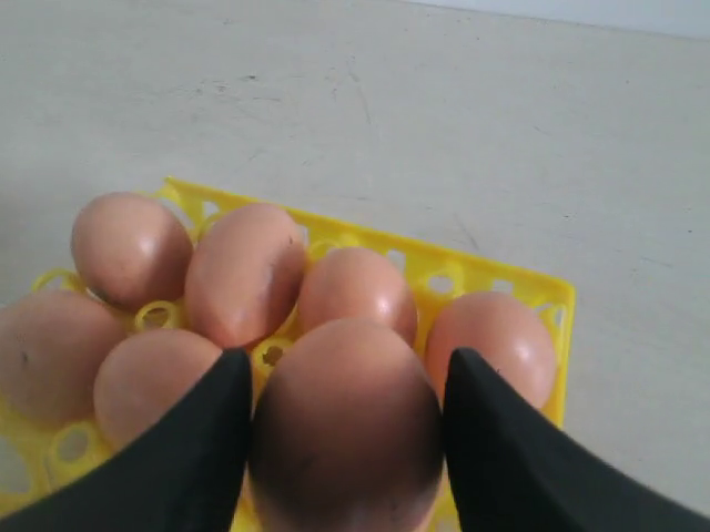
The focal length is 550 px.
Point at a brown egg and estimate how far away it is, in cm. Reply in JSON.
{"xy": [346, 454], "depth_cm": 9.8}
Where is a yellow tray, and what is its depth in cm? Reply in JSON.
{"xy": [78, 448], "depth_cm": 17.0}
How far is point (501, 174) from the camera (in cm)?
30.9
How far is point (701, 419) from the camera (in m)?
0.219
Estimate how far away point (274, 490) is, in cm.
10.1
